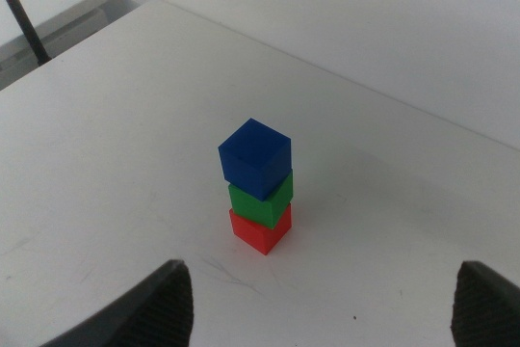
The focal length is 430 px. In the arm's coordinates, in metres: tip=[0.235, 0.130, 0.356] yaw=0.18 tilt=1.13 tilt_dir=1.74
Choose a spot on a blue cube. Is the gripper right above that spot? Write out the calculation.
Blue cube: pixel (256, 149)
Spot straight below the gripper: below the image
Offset right in the image ≈ -0.046 m
Offset up in the image ≈ 0.239 m
Image right, in the arm's axes = (cos(yaw), sin(yaw)) = (cos(0.18), sin(0.18)) = (0.984, 0.179)
Image up, in the arm's axes = (-sin(yaw), cos(yaw)) = (-0.179, 0.984)
Move = offset right · image right + offset up · image up = -0.046 · (0.984, 0.179) + 0.239 · (-0.179, 0.984) = (-0.088, 0.227) m
Target = tip + move = (0.235, 0.130) + (-0.088, 0.227) = (0.147, 0.357) m
Distance to move = √((-0.088)² + 0.227²) = 0.243 m
Lined up (within 0.02 m)? 0.243 ≥ 0.02, so no
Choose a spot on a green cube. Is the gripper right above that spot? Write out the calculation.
Green cube: pixel (265, 211)
Spot straight below the gripper: below the image
Offset right in the image ≈ -0.039 m
Offset up in the image ≈ 0.225 m
Image right, in the arm's axes = (cos(yaw), sin(yaw)) = (cos(0.18), sin(0.18)) = (0.984, 0.179)
Image up, in the arm's axes = (-sin(yaw), cos(yaw)) = (-0.179, 0.984)
Move = offset right · image right + offset up · image up = -0.039 · (0.984, 0.179) + 0.225 · (-0.179, 0.984) = (-0.079, 0.214) m
Target = tip + move = (0.235, 0.130) + (-0.079, 0.214) = (0.156, 0.344) m
Distance to move = √((-0.079)² + 0.214²) = 0.228 m
Lined up (within 0.02 m)? 0.228 ≥ 0.02, so no
